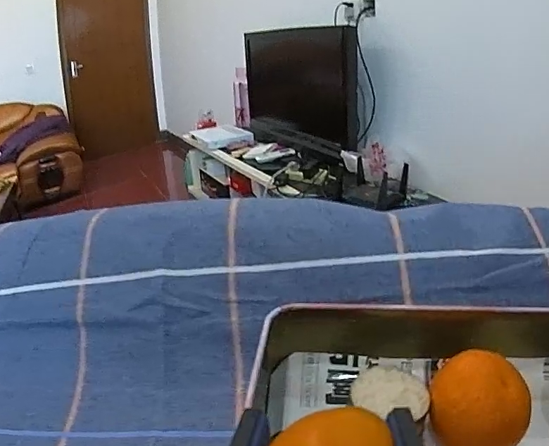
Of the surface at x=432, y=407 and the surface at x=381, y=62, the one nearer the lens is the surface at x=432, y=407.
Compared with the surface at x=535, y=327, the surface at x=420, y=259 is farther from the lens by 4.0 cm.
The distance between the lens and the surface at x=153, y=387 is 20.1 cm.
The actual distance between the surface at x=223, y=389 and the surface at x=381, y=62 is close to 143.9 cm.
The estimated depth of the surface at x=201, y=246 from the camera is 23.5 cm.
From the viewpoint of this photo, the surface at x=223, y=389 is 20.0 cm away.
